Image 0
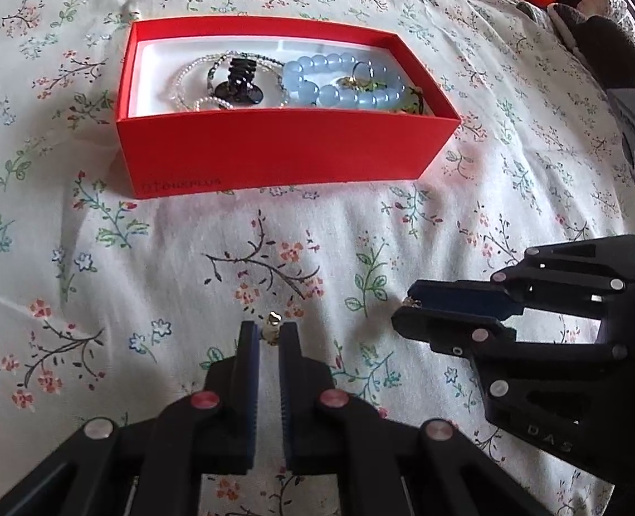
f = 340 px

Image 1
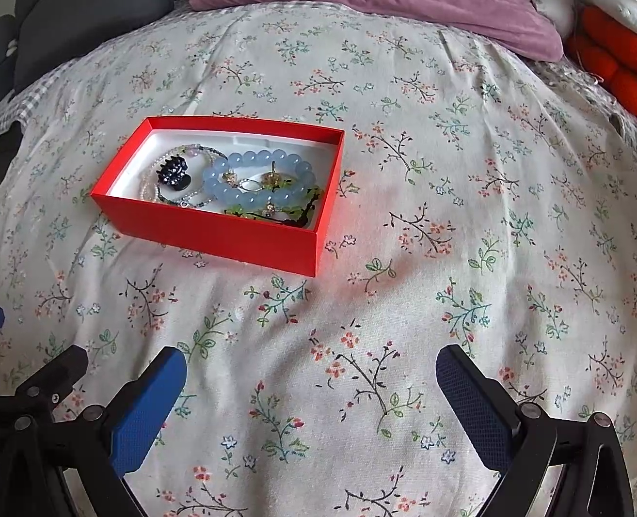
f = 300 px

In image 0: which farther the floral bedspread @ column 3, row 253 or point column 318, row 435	floral bedspread @ column 3, row 253
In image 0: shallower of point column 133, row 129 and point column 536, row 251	point column 133, row 129
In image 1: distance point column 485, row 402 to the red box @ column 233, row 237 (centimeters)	16.1
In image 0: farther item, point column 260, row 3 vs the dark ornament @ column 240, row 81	point column 260, row 3
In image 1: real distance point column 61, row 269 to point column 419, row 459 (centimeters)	32.5
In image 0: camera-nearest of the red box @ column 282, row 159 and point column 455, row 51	red box @ column 282, row 159
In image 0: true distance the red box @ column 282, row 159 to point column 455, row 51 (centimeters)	29.6
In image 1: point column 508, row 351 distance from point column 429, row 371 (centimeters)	6.4
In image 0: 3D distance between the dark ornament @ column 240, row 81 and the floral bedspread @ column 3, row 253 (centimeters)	15.1
